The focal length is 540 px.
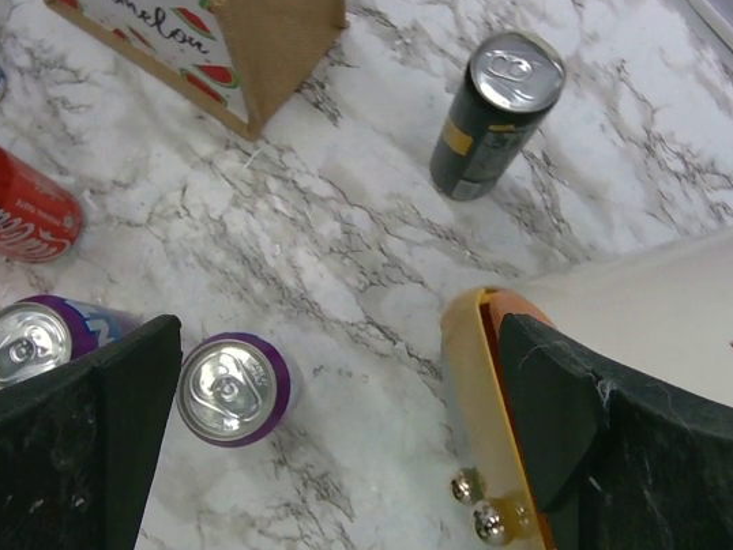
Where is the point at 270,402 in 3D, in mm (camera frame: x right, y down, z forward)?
(-52, 69, 295)

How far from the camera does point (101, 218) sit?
0.422 metres

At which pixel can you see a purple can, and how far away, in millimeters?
(233, 388), 295 millimeters

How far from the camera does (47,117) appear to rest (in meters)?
0.434

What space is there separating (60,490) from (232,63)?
0.315 meters

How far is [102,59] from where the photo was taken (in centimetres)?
44.6

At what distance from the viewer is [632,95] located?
466mm

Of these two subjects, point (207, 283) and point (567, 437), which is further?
point (207, 283)

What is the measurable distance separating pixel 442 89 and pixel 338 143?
0.337ft

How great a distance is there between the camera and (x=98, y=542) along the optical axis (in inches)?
3.98

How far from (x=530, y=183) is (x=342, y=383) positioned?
8.86 inches

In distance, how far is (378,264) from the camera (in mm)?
427

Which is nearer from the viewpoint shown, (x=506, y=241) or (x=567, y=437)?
(x=567, y=437)

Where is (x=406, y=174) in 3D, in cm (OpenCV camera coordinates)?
(3.3, -8.3, 44.2)

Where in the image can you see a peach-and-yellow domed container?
(691,338)

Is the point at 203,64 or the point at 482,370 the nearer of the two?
the point at 482,370

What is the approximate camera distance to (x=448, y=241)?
0.434 metres

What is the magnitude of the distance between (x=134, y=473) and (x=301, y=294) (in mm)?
304

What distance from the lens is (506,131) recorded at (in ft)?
1.033
